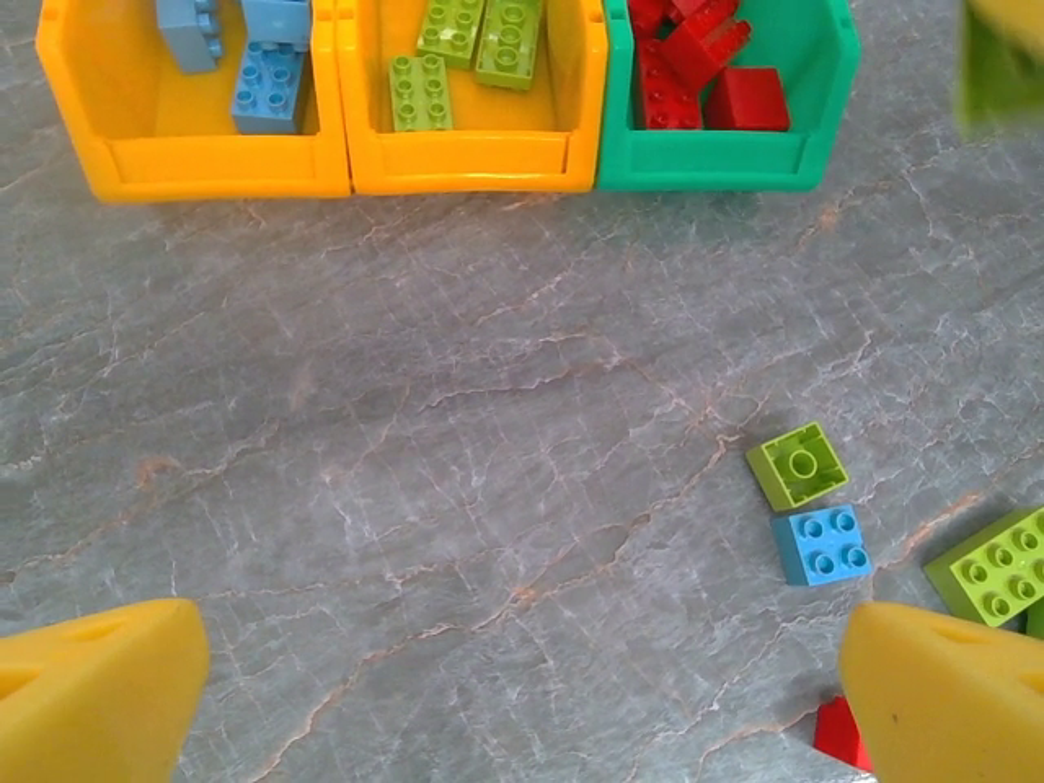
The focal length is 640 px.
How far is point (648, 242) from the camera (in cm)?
35.1
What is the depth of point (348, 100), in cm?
28.8
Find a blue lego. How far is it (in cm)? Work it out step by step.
Location: (190, 28)
Edges: (163, 38), (220, 32)
Span in pixels = sqrt((220 - 163)**2 + (38 - 32)**2) = 57 px
Real span ~ 2.8 cm
Depth = focal length * real span / span in pixels = 640 * 2.8 / 57 = 31.4 cm
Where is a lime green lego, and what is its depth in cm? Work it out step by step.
Location: (795, 465)
Edges: (762, 485), (832, 450)
Span in pixels = sqrt((832 - 762)**2 + (485 - 450)**2) = 78 px
Real span ~ 3.6 cm
Depth = focal length * real span / span in pixels = 640 * 3.6 / 78 = 29.5 cm
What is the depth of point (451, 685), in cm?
27.9
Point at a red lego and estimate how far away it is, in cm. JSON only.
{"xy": [839, 741], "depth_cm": 26.7}
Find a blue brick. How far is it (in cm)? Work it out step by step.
Location: (818, 542)
Edges: (781, 555), (862, 537)
Span in pixels = sqrt((862 - 781)**2 + (555 - 537)**2) = 83 px
Real span ~ 3.7 cm
Depth = focal length * real span / span in pixels = 640 * 3.7 / 83 = 28.5 cm
